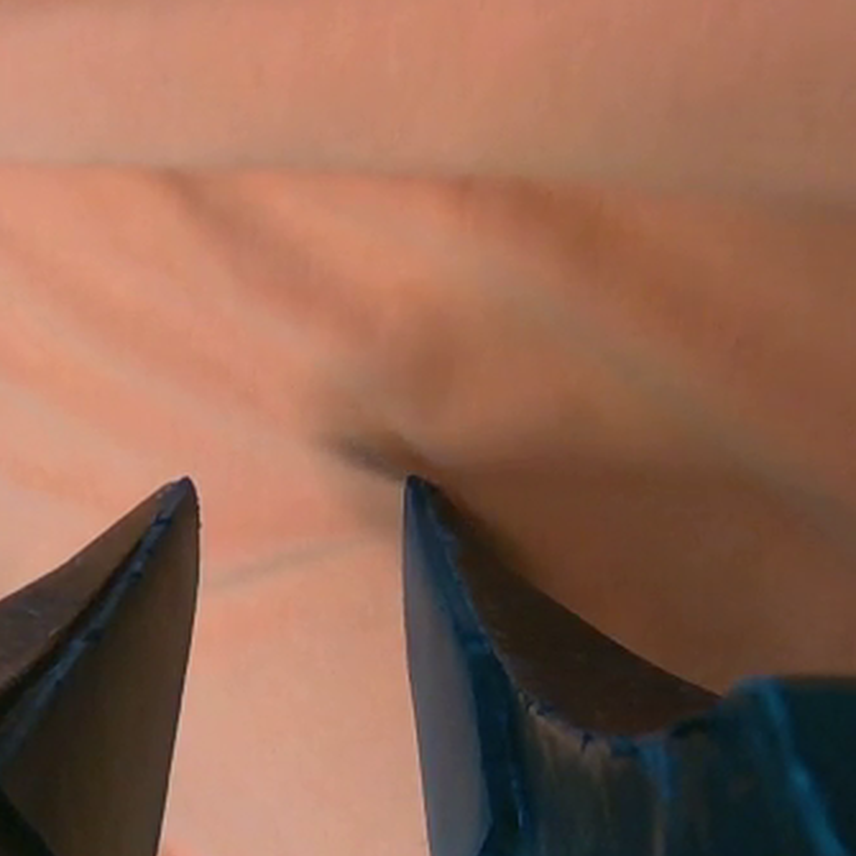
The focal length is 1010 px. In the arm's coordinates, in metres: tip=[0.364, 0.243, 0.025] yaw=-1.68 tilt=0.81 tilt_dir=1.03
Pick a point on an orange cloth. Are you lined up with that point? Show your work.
Orange cloth: at (624, 157)
Spot straight below the gripper: (355, 471)
Offset right in the picture ≈ 0.037 m
Offset up in the picture ≈ 0.060 m
Picture right, in the arm's axes = (cos(yaw), sin(yaw)) = (cos(-1.68), sin(-1.68)) = (-0.109, -0.994)
Picture up, in the arm's axes = (-sin(yaw), cos(yaw)) = (0.994, -0.109)
Move = offset right × picture right + offset up × picture up = 0.037 × (-0.109, -0.994) + 0.060 × (0.994, -0.109) = (0.056, -0.043) m
Target = tip + move = (0.364, 0.243) + (0.056, -0.043) = (0.420, 0.200) m
Length of the move = √(0.056² + (-0.043)²) = 0.071 m
Lined up (within 0.02 m)? 0.071 ≥ 0.02, so no
